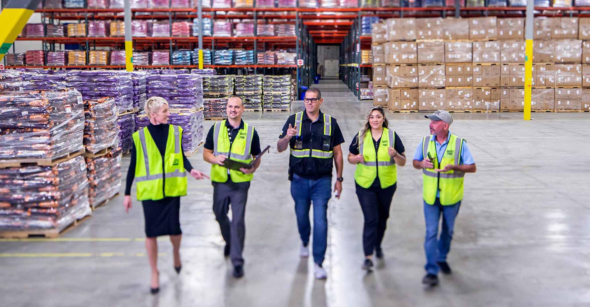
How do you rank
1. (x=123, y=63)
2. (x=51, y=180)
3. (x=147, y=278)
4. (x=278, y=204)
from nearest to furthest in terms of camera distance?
(x=147, y=278) < (x=51, y=180) < (x=278, y=204) < (x=123, y=63)

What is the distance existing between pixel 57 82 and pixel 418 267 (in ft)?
23.9

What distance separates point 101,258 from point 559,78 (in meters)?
18.0

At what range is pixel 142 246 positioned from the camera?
234 inches

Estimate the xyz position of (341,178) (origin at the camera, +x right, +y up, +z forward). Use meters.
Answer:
(0.39, -0.20, 5.05)

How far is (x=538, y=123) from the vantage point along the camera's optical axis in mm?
16697

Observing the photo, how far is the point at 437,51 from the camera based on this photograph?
19667mm

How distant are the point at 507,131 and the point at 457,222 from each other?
8.97m

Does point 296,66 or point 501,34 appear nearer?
point 501,34

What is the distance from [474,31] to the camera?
19657 millimetres

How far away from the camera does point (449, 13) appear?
24.0 metres

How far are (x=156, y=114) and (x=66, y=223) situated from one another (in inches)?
95.3

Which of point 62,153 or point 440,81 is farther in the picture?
point 440,81

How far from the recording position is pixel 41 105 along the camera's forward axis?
6362mm

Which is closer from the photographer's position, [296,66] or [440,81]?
[440,81]

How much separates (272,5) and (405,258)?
19.6 meters

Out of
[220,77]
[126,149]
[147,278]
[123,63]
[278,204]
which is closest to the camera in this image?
[147,278]

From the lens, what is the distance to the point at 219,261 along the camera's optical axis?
5485 millimetres

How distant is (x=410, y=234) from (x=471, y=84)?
14.7 meters

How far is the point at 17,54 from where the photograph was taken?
977 inches

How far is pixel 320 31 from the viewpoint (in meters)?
42.2

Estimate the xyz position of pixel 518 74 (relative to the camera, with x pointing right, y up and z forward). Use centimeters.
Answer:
(731, 260, 1994)

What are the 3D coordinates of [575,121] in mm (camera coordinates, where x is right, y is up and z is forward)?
(7933, 905, 17229)
